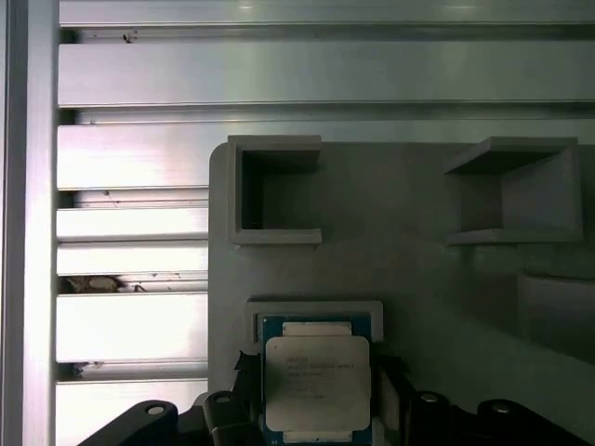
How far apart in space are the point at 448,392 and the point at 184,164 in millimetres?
160

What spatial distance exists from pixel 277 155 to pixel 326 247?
0.050 metres

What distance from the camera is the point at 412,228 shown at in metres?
0.167

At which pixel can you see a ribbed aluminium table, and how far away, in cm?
[130, 94], 17.4 cm

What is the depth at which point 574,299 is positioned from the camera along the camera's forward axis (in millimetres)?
137

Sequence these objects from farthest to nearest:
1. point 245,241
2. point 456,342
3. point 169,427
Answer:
point 456,342
point 245,241
point 169,427

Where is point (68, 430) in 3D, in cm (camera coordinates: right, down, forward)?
(-10.3, 9.2, 16.5)

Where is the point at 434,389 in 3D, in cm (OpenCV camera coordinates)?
(6.2, 7.3, 16.5)

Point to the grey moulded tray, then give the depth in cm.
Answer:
[418, 279], 16.6 cm

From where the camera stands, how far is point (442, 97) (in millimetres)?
177

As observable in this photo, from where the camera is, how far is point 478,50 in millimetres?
178

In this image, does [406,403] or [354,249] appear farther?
[354,249]

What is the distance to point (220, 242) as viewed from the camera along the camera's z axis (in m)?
0.165

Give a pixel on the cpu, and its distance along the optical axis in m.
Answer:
[316,380], 0.148 m

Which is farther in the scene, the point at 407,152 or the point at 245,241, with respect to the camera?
the point at 407,152

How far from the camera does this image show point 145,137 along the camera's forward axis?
0.173 m

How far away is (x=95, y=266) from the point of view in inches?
6.72

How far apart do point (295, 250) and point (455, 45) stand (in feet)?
0.417

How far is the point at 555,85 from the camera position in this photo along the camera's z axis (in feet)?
0.586

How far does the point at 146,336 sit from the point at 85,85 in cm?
12.2
